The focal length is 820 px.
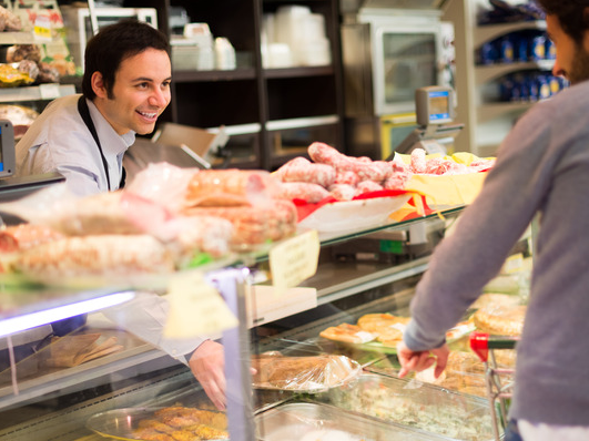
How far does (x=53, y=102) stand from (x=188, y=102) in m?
3.32

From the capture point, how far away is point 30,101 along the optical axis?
4371mm

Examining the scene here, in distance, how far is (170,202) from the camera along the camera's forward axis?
1302 millimetres

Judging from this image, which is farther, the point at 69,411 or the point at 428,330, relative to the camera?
the point at 69,411

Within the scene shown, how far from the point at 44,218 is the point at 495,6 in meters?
6.59

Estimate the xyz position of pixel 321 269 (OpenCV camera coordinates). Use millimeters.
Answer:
(85, 158, 2620)

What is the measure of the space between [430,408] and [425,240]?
2.25 feet

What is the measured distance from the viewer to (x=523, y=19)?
23.1 ft

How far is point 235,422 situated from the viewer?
1.49 meters

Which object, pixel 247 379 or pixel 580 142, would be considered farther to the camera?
pixel 247 379

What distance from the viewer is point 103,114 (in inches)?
109

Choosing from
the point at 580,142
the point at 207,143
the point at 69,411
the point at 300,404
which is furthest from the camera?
the point at 207,143

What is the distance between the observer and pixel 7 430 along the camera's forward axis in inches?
71.3

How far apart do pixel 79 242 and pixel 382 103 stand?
5.16 metres

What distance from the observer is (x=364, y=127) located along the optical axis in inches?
245

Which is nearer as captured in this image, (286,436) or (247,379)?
(247,379)

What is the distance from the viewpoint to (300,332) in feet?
8.75

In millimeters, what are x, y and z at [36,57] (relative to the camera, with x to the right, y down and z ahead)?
(-1271, -806, 4119)

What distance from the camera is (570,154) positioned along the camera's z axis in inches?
46.0

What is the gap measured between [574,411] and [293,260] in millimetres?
489

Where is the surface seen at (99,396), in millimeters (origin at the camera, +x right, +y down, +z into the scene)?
(-451, 407, 1923)

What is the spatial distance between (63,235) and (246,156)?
172 inches

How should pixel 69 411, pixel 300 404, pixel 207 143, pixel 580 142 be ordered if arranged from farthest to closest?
pixel 207 143 > pixel 300 404 > pixel 69 411 > pixel 580 142
